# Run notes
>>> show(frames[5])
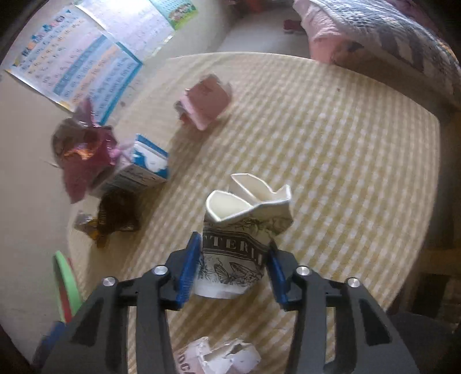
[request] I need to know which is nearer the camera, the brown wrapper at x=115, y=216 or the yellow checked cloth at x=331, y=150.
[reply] Comparing the brown wrapper at x=115, y=216 and the yellow checked cloth at x=331, y=150, the smaller distance from the camera belongs to the yellow checked cloth.
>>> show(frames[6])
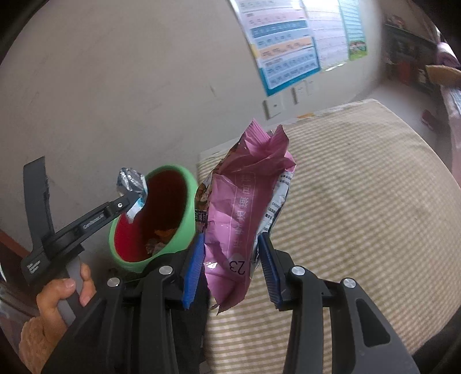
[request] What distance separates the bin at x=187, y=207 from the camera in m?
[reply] The distance from the camera to the bin at x=187, y=207 is 0.292 m.
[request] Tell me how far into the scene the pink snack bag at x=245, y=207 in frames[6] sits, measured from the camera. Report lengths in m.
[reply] The pink snack bag at x=245, y=207 in frames[6] lies at roughly 0.120 m from the camera.
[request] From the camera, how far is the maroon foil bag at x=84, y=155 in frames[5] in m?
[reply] From the lens, the maroon foil bag at x=84, y=155 in frames[5] is about 0.115 m away.
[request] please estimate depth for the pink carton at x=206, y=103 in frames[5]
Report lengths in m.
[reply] The camera is separated from the pink carton at x=206, y=103 in frames[5] by 0.165 m.
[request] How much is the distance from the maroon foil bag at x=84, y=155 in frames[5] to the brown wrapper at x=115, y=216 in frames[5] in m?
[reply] The brown wrapper at x=115, y=216 in frames[5] lies at a distance from the maroon foil bag at x=84, y=155 in frames[5] of about 0.084 m.
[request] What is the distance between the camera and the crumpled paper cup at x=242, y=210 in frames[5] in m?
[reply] Relative to the camera, the crumpled paper cup at x=242, y=210 in frames[5] sits at a depth of 0.092 m.
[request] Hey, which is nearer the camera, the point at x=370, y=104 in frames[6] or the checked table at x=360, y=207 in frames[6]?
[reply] Of the point at x=370, y=104 in frames[6] and the checked table at x=360, y=207 in frames[6], the shallower in depth is the checked table at x=360, y=207 in frames[6].
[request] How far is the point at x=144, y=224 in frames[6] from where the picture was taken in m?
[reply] The distance between the lens and the point at x=144, y=224 in frames[6] is 0.445 m.
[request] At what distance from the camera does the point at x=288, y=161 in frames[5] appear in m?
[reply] The depth of the point at x=288, y=161 in frames[5] is 0.136 m.
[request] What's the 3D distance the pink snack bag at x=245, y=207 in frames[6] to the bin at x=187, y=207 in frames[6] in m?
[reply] The pink snack bag at x=245, y=207 in frames[6] and the bin at x=187, y=207 in frames[6] are 0.191 m apart.
